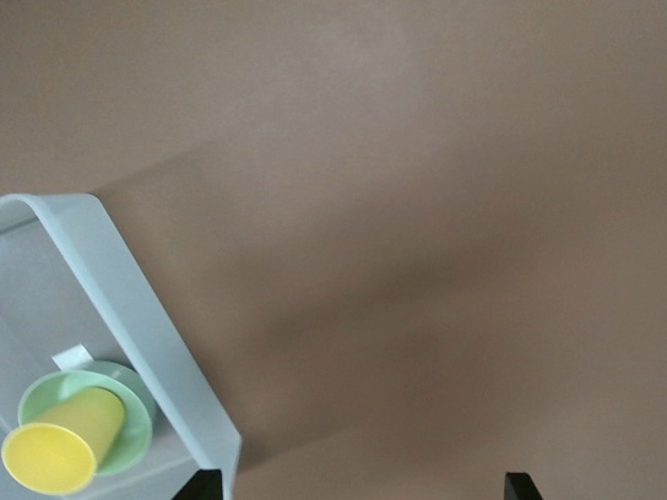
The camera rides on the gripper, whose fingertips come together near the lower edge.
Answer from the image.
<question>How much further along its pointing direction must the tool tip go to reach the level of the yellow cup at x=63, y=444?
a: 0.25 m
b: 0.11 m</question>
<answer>a: 0.25 m</answer>
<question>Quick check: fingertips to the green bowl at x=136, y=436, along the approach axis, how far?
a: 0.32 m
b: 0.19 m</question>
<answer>a: 0.32 m</answer>
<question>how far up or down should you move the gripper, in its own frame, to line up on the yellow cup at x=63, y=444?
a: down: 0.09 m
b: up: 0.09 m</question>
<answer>a: down: 0.09 m</answer>
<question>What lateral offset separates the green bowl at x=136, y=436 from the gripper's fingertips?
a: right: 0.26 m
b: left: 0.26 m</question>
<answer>b: left: 0.26 m</answer>
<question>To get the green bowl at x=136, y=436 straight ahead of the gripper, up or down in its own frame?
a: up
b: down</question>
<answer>b: down</answer>
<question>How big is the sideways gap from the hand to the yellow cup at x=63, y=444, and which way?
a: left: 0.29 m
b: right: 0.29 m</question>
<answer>a: left: 0.29 m</answer>
